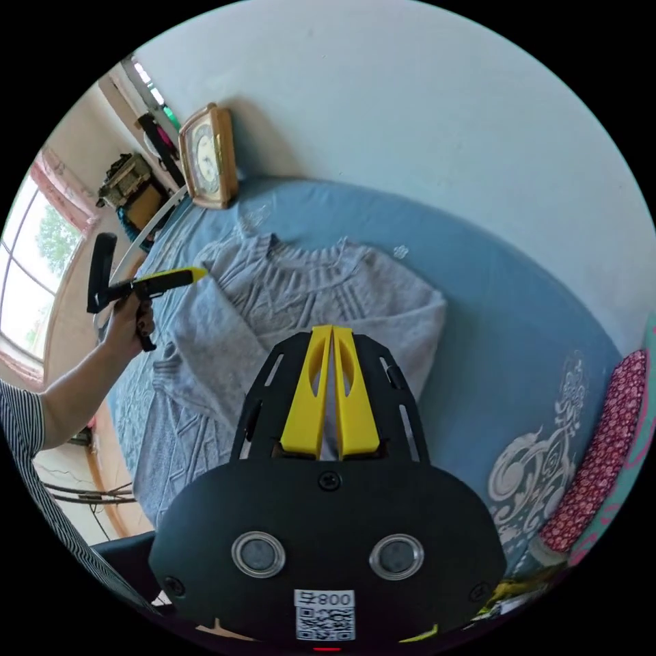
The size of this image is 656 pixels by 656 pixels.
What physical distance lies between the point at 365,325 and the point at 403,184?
387 millimetres

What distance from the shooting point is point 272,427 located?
63 mm

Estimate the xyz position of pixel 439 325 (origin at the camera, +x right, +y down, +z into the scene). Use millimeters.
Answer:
(157, -10, 250)

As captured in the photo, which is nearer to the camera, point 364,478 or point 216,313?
point 364,478

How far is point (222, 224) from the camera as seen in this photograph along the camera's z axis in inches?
21.54

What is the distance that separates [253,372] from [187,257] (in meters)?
0.56

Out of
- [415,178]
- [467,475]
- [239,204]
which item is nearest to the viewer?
[467,475]

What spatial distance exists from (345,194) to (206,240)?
0.49m

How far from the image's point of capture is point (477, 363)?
244 millimetres

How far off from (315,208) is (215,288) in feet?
1.06

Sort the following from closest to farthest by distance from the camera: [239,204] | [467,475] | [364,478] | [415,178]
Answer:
1. [364,478]
2. [467,475]
3. [415,178]
4. [239,204]

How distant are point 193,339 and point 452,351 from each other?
51.2 centimetres

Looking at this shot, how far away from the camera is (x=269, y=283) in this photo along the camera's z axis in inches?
14.24

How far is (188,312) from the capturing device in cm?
40.2

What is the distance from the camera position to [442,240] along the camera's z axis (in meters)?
0.32

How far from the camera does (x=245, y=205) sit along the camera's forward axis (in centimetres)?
54.0

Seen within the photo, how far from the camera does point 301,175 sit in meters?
0.52

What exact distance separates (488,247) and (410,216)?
0.18m

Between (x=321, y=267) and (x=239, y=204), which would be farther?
(x=239, y=204)

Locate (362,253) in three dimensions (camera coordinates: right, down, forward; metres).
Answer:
(0.059, -0.145, 0.329)

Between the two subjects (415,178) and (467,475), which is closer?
(467,475)

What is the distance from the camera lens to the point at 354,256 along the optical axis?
0.33 metres

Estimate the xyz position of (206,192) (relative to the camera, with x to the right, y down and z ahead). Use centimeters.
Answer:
(-56.5, -63.9, 62.3)
